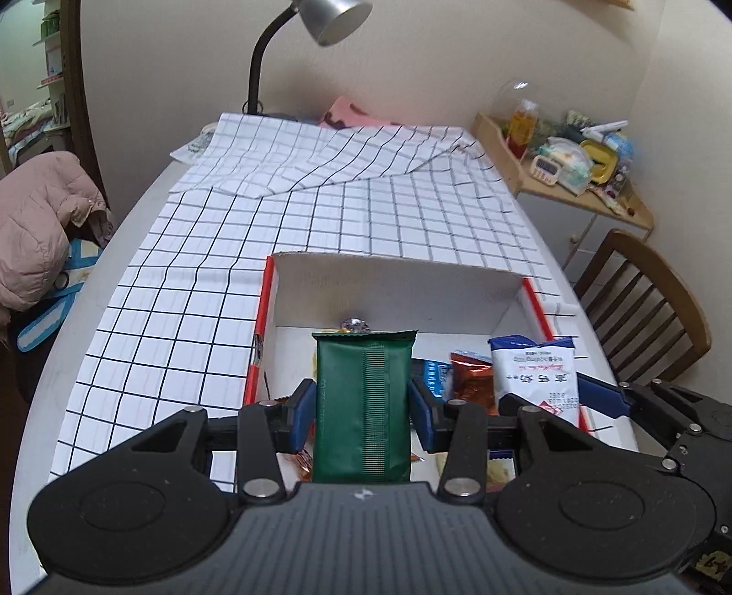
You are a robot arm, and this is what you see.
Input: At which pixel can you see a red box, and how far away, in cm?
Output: (534, 305), 33.0 cm
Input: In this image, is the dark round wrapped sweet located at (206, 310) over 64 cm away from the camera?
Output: I don't see the dark round wrapped sweet anywhere in the frame.
